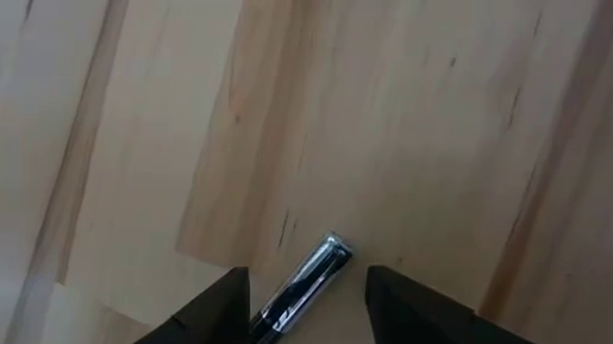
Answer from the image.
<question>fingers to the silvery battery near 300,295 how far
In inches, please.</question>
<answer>around 0.2 inches</answer>
